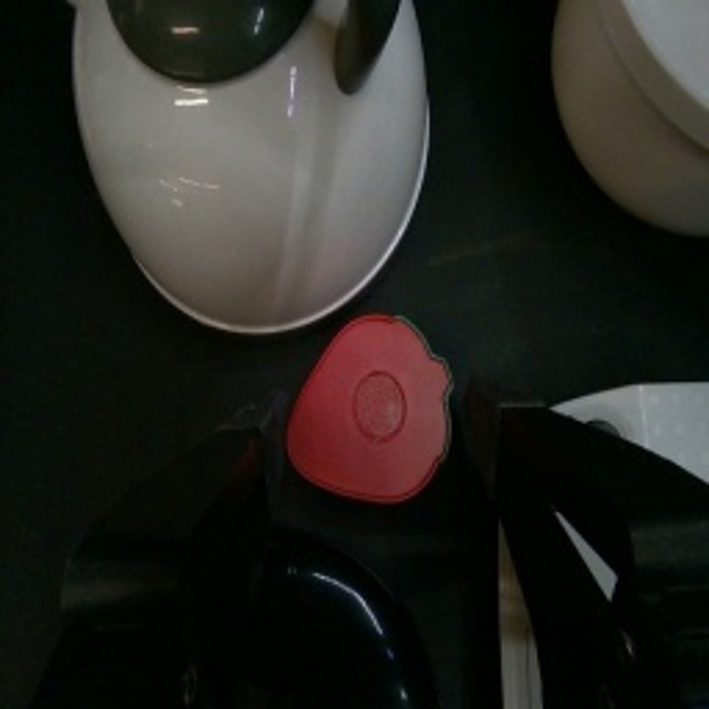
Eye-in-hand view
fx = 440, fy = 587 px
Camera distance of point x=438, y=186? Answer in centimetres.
17.4 cm.
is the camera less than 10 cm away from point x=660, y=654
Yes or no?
Yes.
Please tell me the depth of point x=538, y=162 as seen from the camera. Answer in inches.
6.9 in.
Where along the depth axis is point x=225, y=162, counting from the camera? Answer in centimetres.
11.5 cm.
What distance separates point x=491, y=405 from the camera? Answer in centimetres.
12.3 cm.
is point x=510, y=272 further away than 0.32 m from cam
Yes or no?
No.
